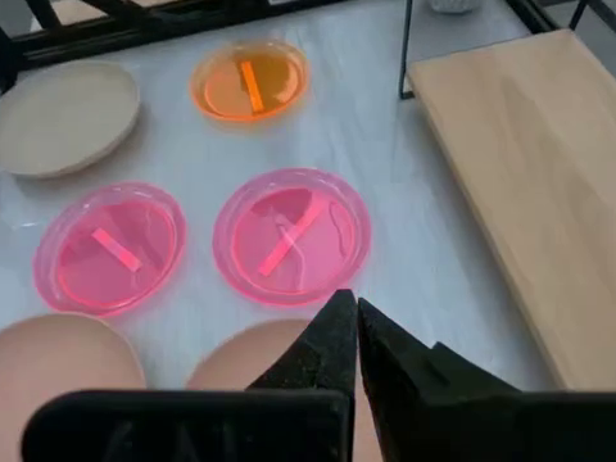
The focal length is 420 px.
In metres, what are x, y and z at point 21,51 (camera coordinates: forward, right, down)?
(0.603, -0.417, -0.260)

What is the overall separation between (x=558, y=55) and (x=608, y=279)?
259 mm

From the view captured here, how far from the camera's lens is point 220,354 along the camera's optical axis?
340 millimetres

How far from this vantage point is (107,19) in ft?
2.041

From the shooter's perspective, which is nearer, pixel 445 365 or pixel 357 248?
pixel 445 365

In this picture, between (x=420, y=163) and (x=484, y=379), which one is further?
(x=420, y=163)

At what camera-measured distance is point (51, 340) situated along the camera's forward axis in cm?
37.2

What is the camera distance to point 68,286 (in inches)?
16.01

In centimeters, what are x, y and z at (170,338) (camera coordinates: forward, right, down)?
(37.4, -12.4, 9.6)

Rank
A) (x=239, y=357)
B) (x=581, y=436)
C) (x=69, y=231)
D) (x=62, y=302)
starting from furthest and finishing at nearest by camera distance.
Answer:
(x=69, y=231) → (x=62, y=302) → (x=239, y=357) → (x=581, y=436)

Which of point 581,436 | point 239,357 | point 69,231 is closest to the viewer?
point 581,436

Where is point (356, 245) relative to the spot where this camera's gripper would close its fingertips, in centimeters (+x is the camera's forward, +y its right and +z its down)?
(29.4, 3.6, -0.5)

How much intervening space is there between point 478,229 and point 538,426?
394 millimetres

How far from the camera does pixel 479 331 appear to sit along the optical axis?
351mm

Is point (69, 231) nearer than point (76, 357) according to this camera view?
No

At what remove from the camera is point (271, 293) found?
0.387 m

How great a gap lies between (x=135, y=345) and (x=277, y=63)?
1.269 ft

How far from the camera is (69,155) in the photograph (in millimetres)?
501

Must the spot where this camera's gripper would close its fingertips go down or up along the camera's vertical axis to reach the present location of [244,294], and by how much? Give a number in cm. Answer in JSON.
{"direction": "down", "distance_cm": 4.0}

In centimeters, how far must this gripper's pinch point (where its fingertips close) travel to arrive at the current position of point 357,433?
25.3

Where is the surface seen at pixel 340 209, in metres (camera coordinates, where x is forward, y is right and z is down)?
(0.428, 0.034, -0.022)

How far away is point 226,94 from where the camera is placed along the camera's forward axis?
20.91 inches

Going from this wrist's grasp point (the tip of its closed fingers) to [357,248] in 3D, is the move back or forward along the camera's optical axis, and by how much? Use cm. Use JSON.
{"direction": "forward", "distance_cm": 29.3}

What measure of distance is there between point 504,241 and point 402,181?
130 mm

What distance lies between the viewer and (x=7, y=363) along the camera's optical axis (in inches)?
14.37

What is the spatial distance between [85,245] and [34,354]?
0.371 feet

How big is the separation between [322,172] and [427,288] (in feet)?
0.548
